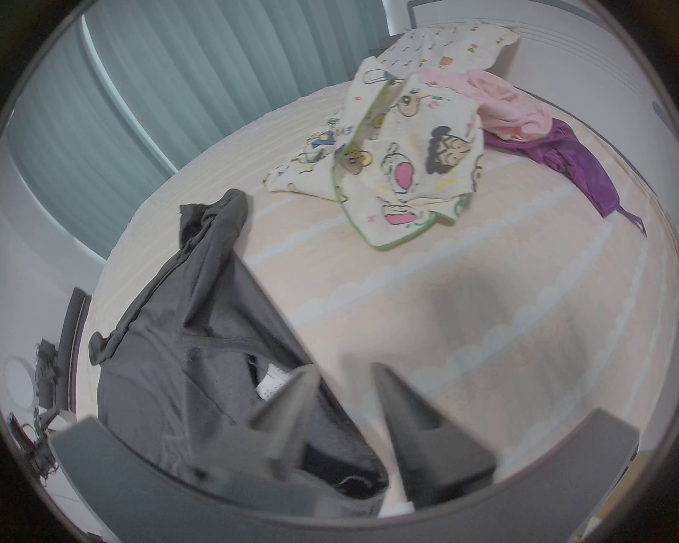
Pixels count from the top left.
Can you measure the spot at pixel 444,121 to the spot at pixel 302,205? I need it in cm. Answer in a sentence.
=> The spot at pixel 444,121 and the spot at pixel 302,205 are 16.5 cm apart.
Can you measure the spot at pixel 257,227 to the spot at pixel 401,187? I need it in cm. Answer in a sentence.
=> The spot at pixel 257,227 and the spot at pixel 401,187 are 16.8 cm apart.
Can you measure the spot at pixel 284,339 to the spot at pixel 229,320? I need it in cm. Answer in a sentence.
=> The spot at pixel 284,339 and the spot at pixel 229,320 are 5.9 cm apart.
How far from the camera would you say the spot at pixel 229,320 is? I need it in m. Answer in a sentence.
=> The distance between the lens and the spot at pixel 229,320 is 0.145 m.
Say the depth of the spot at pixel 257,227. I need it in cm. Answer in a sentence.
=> Seen from the camera, the spot at pixel 257,227 lies at a depth of 20.7 cm.
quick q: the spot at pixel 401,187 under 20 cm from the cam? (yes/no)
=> yes
